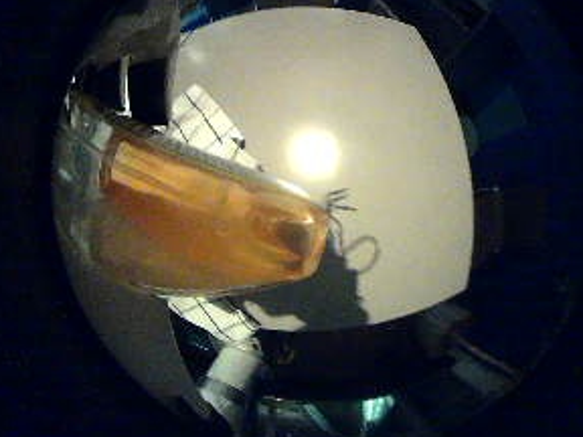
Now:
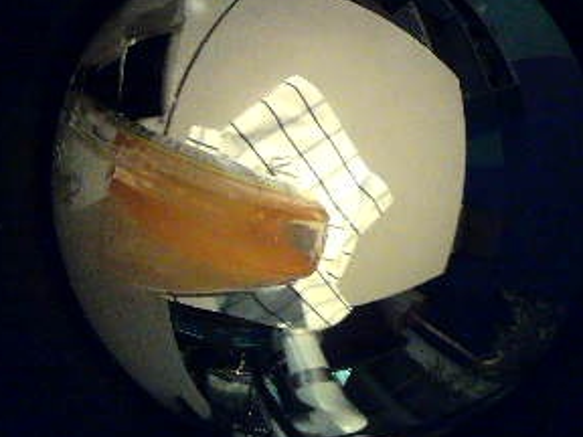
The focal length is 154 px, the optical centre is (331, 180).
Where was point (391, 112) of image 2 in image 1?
[289, 76]
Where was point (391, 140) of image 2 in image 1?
[286, 102]
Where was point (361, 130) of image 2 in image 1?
[245, 104]
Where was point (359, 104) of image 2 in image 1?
[247, 83]
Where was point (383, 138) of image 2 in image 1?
[274, 104]
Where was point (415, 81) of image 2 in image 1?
[334, 41]
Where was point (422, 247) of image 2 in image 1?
[384, 252]
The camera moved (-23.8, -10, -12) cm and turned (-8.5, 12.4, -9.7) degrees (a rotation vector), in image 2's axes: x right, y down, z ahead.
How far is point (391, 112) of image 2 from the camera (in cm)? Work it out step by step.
Match in image 1: (289, 76)
Lens distortion: too large to triangulate
Depth by eye ≈ 33.1 cm
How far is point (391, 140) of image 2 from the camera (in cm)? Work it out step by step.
Match in image 1: (286, 102)
Lens distortion: too large to triangulate
Depth by eye ≈ 32.9 cm
